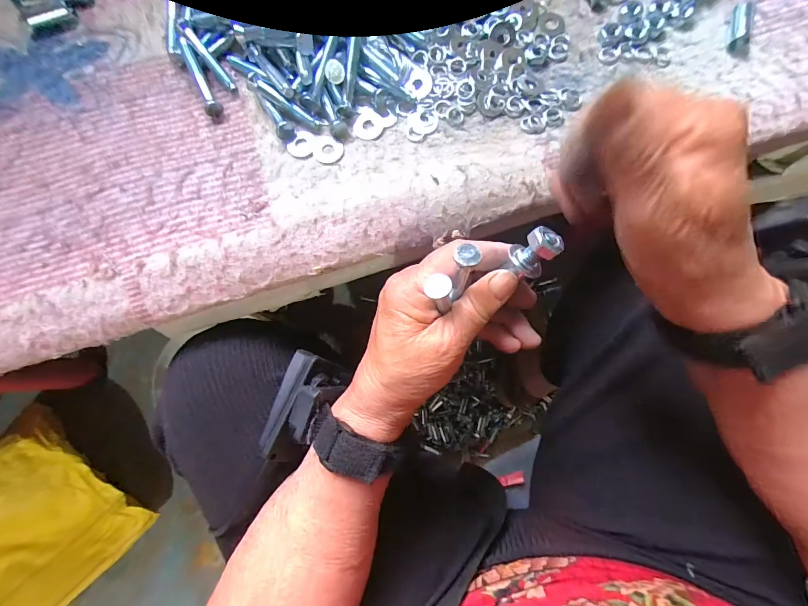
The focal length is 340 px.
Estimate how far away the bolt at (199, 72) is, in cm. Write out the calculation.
Endpoints: (179, 37), (218, 118)
Real size ≈ 6.8 cm
Size in the image = √((218 - 179)² + (118 - 37)²) = 90 px
Distance from the camera = focal length × real size / size in the image = 340 × 6.8 / 90 = 25.7 cm
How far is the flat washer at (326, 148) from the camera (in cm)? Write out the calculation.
Endpoints: (312, 151), (344, 151)
Real size ≈ 2.3 cm
Size in the image = 344 - 312 = 32 px
Distance from the camera = focal length × real size / size in the image = 340 × 2.3 / 32 = 24.4 cm
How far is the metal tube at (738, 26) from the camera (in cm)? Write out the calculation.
Endpoints: (743, 1), (736, 51)
Real size ≈ 3.9 cm
Size in the image = √((743 - 736)² + (51 - 1)²) = 50 px
Distance from the camera = focal length × real size / size in the image = 340 × 3.9 / 50 = 26.5 cm
